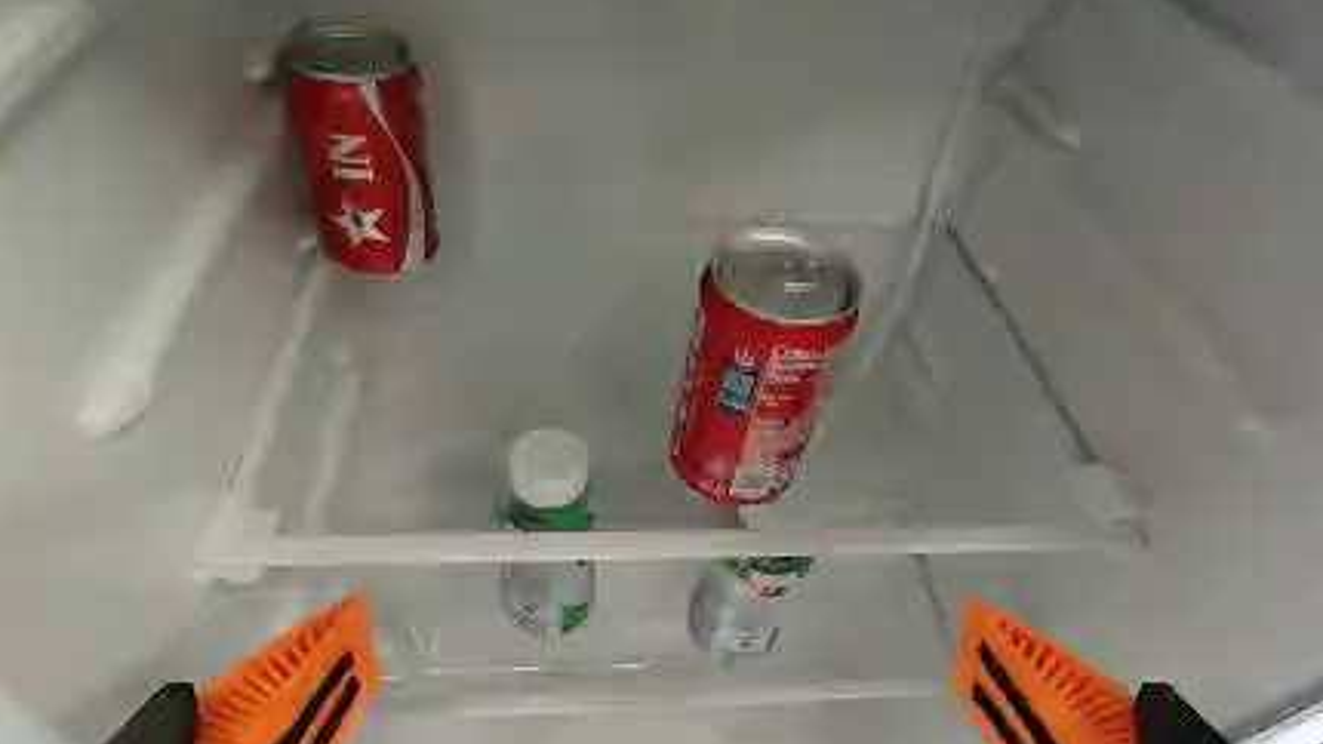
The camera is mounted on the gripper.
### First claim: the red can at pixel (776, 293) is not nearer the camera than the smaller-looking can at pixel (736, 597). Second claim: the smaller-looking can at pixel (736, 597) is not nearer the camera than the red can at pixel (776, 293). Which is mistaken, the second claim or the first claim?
The first claim

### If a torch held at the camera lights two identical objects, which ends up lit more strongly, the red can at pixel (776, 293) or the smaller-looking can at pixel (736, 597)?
The red can

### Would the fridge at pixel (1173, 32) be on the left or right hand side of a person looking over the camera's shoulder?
Right

